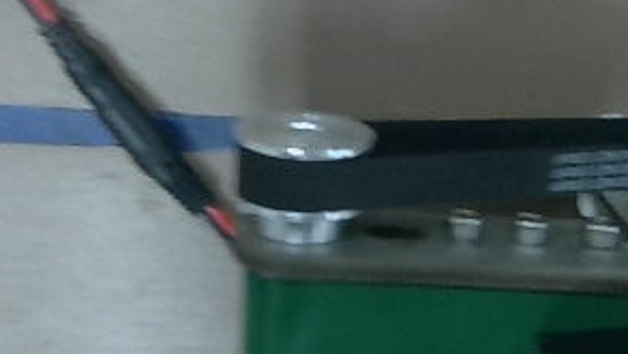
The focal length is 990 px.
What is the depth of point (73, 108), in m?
0.26
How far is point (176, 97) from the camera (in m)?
0.26
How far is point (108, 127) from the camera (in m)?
0.25
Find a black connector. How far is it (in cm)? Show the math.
Position in the image: (133, 123)
Edge pixels: (53, 24), (201, 210)
Apparent size = √((201 - 53)² + (210 - 24)²) = 238 px
Physical size ≈ 6.0 cm
Depth = focal length · physical size / apparent size = 990 · 6.0 / 238 = 25.0 cm
